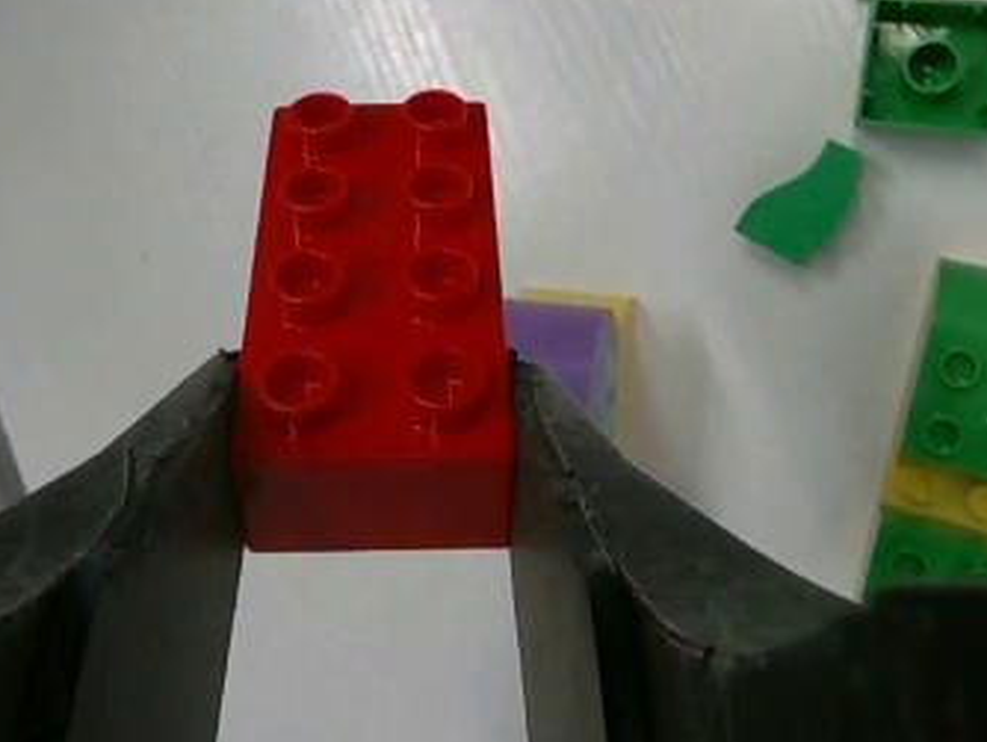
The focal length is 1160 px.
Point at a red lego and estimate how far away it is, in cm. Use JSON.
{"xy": [373, 438], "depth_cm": 12.8}
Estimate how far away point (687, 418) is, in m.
0.317
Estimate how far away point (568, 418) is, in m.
0.120
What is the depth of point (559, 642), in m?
0.084
